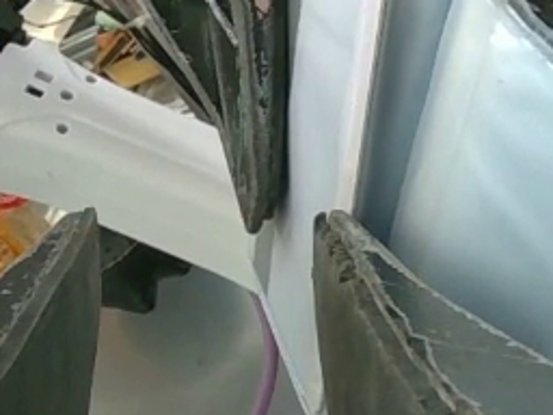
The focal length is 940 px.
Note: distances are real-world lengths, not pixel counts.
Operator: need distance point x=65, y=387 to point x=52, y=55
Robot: Somewhere around 33.8 cm.
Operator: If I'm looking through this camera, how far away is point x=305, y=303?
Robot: Maybe 17.5 cm.
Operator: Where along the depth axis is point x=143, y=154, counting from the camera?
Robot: Maybe 40.8 cm.
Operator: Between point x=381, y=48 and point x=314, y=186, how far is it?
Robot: That's roughly 3.6 cm.
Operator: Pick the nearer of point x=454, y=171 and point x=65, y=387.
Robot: The nearer one is point x=65, y=387.
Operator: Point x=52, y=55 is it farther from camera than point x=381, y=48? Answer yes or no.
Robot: yes
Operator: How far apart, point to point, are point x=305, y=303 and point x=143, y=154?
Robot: Estimated: 24.5 cm.
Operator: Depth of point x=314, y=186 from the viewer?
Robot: Point x=314, y=186 sits about 16.4 cm away.
